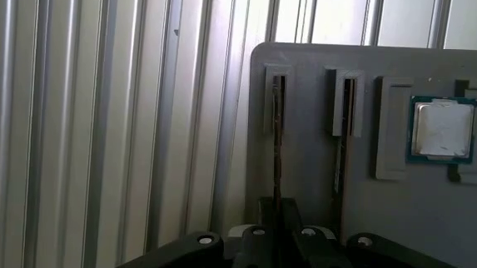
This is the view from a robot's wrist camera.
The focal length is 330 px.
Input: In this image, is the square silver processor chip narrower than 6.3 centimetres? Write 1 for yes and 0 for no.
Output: 1
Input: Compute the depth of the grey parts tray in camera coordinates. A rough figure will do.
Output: Approximately 19 centimetres.
